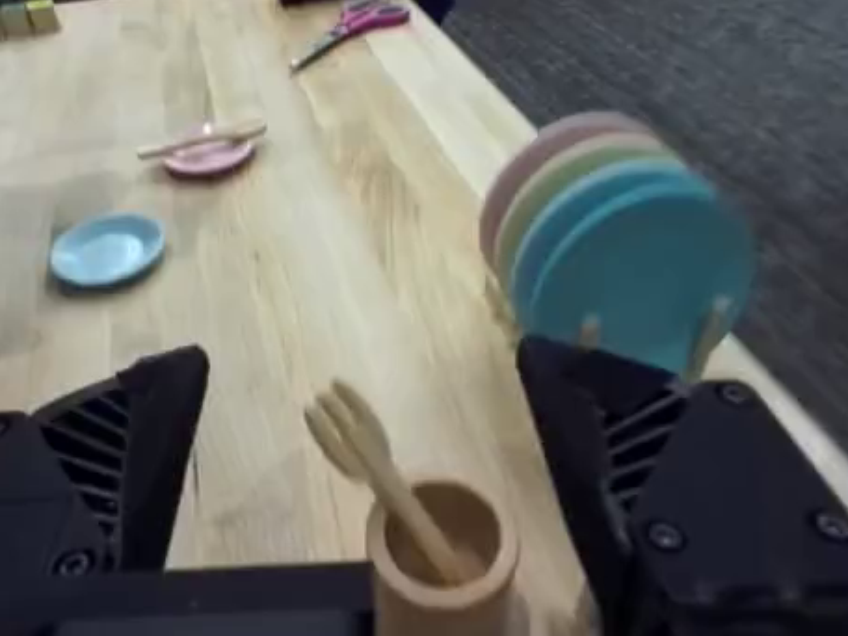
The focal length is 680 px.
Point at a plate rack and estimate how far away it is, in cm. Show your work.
Pixel: (612, 246)
Opposite edges: (483, 203), (754, 272)
Span in pixels = sqrt((754 - 483)**2 + (272 - 203)**2) = 280 px
Actual span ~ 13.4 cm
Distance = focal length * actual span / span in pixels = 680 * 13.4 / 280 = 32.5 cm
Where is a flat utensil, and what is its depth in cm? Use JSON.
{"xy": [201, 136], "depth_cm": 57.8}
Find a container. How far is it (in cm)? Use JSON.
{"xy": [443, 609], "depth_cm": 23.8}
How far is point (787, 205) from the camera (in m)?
1.916
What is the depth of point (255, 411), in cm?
37.6
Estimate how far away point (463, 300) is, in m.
0.433
